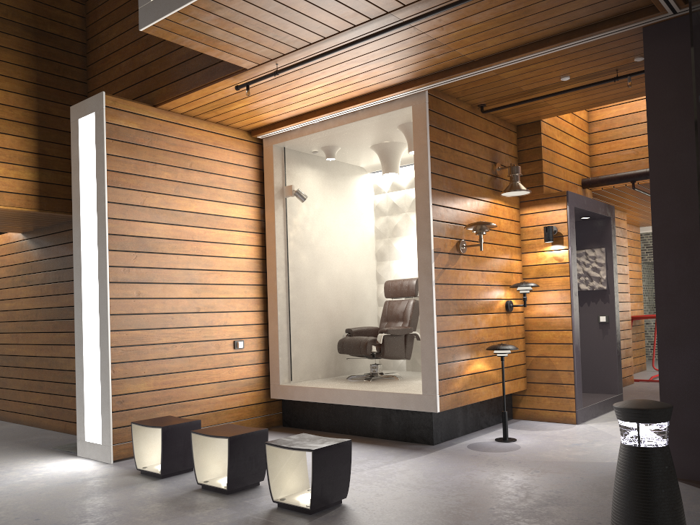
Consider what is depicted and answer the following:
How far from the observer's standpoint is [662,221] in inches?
170

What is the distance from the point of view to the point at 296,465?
404 centimetres

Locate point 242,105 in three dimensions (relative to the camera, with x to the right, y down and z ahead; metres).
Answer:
(-0.97, -1.41, 5.81)

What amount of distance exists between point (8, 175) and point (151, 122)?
144 cm

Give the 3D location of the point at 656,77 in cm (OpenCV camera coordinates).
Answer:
(208, -125, 441)

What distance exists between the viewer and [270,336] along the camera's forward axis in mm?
6539

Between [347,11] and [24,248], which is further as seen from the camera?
[24,248]

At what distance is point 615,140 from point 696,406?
4.19 metres

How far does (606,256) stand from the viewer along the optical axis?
736cm

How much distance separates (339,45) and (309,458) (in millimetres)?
3175

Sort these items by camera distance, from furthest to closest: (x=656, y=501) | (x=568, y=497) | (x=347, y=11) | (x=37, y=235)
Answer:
(x=37, y=235) → (x=347, y=11) → (x=568, y=497) → (x=656, y=501)

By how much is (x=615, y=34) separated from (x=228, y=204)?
3.70 meters

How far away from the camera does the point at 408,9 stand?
13.5 feet

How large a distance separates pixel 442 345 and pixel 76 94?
4397mm

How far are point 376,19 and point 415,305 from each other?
132 inches

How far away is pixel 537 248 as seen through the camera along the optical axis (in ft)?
21.5

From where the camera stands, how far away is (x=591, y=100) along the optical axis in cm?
598

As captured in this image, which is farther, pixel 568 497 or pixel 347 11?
pixel 347 11

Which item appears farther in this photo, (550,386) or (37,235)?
(37,235)

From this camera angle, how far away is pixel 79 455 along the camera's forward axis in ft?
18.1

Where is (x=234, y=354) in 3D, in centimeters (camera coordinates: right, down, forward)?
(-113, 90, 625)

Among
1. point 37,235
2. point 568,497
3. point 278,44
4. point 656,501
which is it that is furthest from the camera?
point 37,235

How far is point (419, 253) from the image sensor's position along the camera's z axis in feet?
17.7
